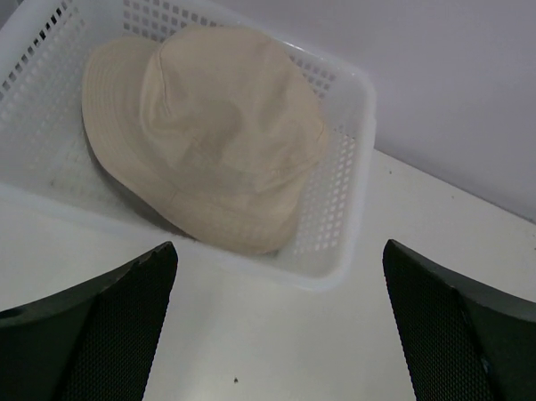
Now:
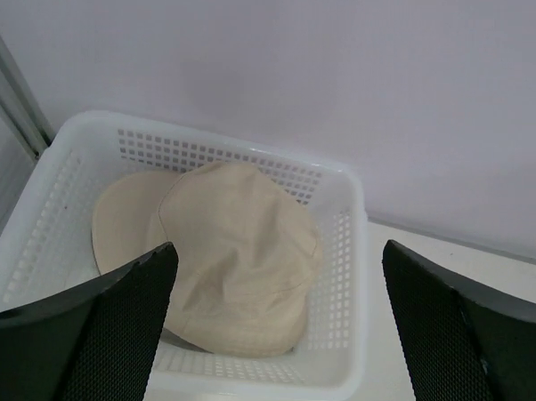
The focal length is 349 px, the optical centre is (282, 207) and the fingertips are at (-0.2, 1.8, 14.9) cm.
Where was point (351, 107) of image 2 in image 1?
out of view
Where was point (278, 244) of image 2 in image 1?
[284, 114]
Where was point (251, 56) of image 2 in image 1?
out of view
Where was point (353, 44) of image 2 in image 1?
out of view
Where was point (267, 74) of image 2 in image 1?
out of view
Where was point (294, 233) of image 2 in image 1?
[302, 108]
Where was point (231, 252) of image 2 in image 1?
[234, 112]
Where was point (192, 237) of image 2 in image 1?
[193, 87]
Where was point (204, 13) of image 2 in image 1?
out of view
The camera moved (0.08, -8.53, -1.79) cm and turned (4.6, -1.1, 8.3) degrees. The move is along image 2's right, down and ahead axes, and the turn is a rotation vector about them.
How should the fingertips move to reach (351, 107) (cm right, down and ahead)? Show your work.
Match in image 1: out of view, so can't triangulate
Estimated depth ≈ 35.2 cm
Right of the camera = (x - centre x) * depth / focal length = (351 - 282) * 35.2 / 349 = 7.0 cm
Down from the camera = (y - centre y) * depth / focal length = (107 - 207) * 35.2 / 349 = -10.1 cm
From the fingertips = (right, down, depth) - fingertips = (7.0, -10.1, 35.2) - (-0.2, 1.8, 14.9) = (7.2, -11.9, 20.3) cm
Between the fingers? no
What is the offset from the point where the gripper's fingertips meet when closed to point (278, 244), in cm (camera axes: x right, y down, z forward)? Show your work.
Match in image 1: (284, 114)
Lens distortion: small
Without the rotation = (284, 114) rotated by (-4.6, 1.1, -8.3) degrees = (279, 144)
Disparity in y = 144 - 244 = -100 px
Pixels from centre = 144 - 207 = -63 px
Depth = (focal length * move down - pixels from centre * move ahead) / disparity = (349 * (-8.53) - (-63) * (-1.79)) / (-100) = (-2976.97 - 112.77) / (-100) = -3089.74 / (-100) = 30.9 cm
Right of the camera = (x - centre x) * depth / focal length = (278 - 282) * 30.9 / 349 = -0.4 cm
Down from the camera = (y - centre y) * depth / focal length = (244 - 207) * 30.9 / 349 = 3.3 cm
From the fingertips = (right, down, depth) - fingertips = (-0.4, 3.3, 30.9) - (-0.2, 1.8, 14.9) = (-0.2, 1.5, 16.0) cm
Between the fingers? no
